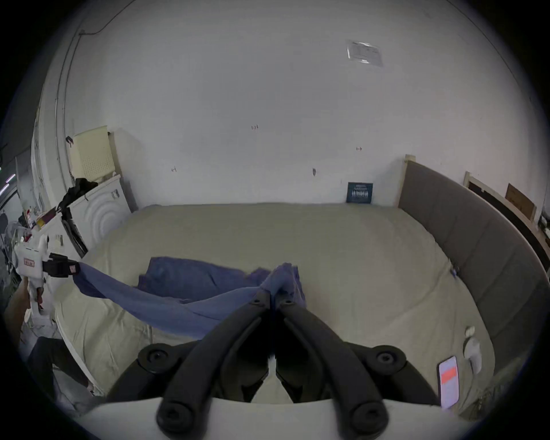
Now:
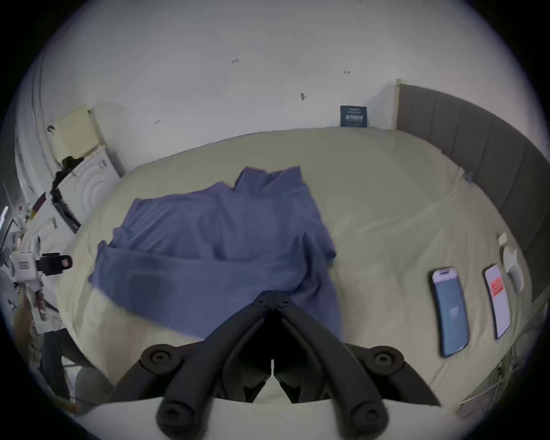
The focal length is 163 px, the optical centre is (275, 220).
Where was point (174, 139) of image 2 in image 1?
[187, 191]
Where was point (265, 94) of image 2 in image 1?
[278, 166]
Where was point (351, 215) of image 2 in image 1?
hidden
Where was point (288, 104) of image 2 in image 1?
[298, 178]
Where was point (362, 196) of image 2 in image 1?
[344, 319]
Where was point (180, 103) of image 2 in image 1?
[196, 159]
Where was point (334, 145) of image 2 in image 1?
[334, 247]
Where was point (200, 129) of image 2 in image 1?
[213, 188]
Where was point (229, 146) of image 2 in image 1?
[239, 224]
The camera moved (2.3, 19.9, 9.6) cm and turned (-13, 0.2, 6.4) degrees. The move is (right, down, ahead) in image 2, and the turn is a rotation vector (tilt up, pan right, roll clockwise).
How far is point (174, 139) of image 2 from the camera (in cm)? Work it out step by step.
Match in image 1: (187, 191)
Lens distortion: too large to triangulate
Estimated depth ≈ 94.7 cm
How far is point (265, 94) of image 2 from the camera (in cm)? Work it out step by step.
Match in image 1: (278, 166)
Lens distortion: too large to triangulate
Estimated depth ≈ 77.3 cm
